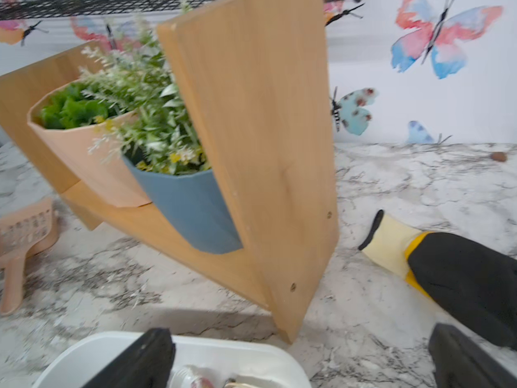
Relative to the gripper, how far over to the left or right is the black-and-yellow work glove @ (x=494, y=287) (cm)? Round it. right: 22
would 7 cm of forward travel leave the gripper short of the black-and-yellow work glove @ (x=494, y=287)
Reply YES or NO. YES
